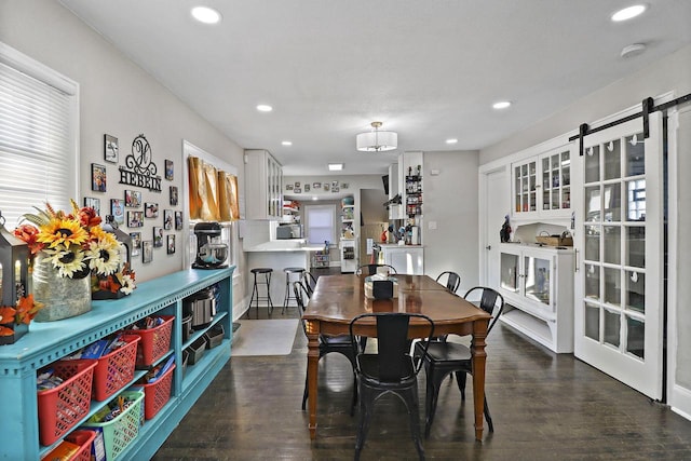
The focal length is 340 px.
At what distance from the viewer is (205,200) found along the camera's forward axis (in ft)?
12.1

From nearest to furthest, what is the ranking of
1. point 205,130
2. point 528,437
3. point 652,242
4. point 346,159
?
1. point 528,437
2. point 652,242
3. point 205,130
4. point 346,159

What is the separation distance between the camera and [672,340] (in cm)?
246

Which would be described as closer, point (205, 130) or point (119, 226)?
point (119, 226)

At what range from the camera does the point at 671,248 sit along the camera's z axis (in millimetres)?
2465

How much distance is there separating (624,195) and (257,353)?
364 cm

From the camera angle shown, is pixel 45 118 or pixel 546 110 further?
pixel 546 110

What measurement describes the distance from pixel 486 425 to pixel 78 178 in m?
2.94

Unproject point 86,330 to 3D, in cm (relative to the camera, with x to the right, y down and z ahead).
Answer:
(-107, 42, 143)

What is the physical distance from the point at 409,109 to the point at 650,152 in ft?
6.65

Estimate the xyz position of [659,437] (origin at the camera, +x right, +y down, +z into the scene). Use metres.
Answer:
(1.95, 1.29, 2.14)

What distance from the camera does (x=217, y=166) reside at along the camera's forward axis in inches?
168

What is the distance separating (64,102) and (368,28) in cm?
179

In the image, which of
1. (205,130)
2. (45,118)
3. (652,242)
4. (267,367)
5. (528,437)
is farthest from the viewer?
(205,130)

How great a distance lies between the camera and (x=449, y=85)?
118 inches

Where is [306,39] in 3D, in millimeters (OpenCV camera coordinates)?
(-253, -1227, 2215)

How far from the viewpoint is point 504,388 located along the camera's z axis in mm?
2793

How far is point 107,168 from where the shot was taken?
2.24m

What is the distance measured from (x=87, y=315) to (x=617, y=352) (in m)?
3.81

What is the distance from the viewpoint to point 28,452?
3.96 feet

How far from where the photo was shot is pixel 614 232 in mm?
2986

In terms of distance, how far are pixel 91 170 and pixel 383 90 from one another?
229cm
